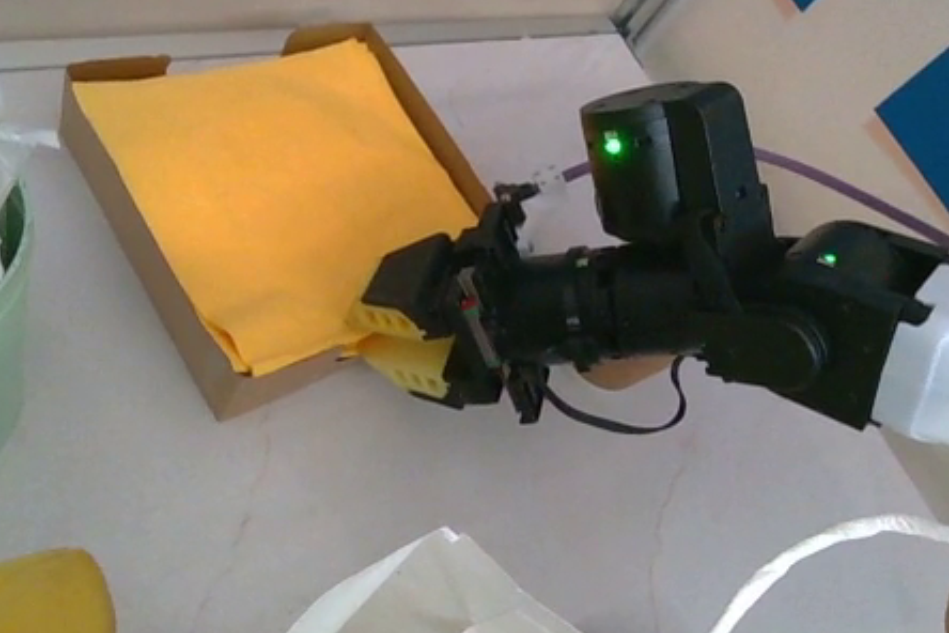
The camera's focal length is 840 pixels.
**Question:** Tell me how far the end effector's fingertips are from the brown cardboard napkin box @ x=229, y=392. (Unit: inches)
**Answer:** Something like 14.4 inches.

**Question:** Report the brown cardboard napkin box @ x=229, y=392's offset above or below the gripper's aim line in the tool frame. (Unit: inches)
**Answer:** You'd move 6.5 inches down.

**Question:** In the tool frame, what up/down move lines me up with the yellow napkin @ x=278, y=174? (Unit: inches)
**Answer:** Move 3.5 inches down.

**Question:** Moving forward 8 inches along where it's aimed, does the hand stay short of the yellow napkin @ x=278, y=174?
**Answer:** Yes.

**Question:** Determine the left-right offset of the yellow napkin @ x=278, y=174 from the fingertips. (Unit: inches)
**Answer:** It comes to 5.7 inches to the left.

